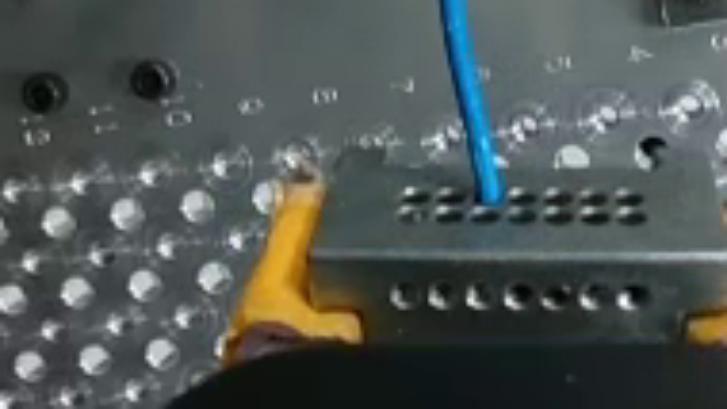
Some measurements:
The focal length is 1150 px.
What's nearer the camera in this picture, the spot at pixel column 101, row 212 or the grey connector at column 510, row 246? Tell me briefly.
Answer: the grey connector at column 510, row 246
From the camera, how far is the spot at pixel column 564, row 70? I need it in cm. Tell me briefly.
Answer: The camera is 27.7 centimeters from the spot at pixel column 564, row 70.
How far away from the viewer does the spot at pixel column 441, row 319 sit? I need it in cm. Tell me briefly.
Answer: The depth is 12.1 centimeters.
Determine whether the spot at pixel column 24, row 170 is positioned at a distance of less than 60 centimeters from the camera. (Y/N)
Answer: Y
